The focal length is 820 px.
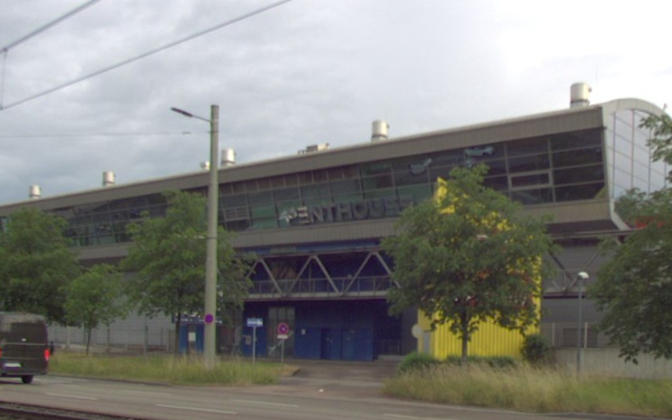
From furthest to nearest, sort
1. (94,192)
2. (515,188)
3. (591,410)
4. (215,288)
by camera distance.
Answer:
(94,192), (515,188), (215,288), (591,410)

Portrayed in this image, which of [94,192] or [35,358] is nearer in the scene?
[35,358]

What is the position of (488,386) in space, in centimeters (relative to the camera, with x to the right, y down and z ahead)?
(434, 484, 2268)

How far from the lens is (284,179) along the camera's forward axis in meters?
64.7

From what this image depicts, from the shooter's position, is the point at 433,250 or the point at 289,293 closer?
the point at 433,250

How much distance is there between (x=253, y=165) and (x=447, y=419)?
164ft

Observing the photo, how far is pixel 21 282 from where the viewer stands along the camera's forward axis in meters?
52.2

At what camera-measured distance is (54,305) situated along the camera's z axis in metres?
51.4

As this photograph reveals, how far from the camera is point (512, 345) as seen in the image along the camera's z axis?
3768 centimetres

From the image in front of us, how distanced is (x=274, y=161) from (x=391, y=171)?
36.9 ft

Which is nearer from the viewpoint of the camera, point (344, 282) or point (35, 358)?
point (35, 358)

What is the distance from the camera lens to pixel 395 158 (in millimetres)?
57399

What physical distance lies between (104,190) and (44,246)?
26.4 metres

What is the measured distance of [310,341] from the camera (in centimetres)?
6287

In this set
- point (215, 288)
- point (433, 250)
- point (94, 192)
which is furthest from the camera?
point (94, 192)

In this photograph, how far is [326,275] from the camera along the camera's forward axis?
58.3 meters

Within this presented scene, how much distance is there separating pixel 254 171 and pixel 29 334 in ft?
125

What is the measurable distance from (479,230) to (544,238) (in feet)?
6.98

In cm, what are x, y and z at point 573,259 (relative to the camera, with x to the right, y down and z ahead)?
(1561, 310, 5301)

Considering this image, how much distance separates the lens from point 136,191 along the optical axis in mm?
76306

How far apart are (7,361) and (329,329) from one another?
3513 cm

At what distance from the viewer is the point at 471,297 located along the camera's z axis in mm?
27017

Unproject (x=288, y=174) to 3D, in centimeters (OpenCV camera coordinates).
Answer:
(-359, -259, 6392)
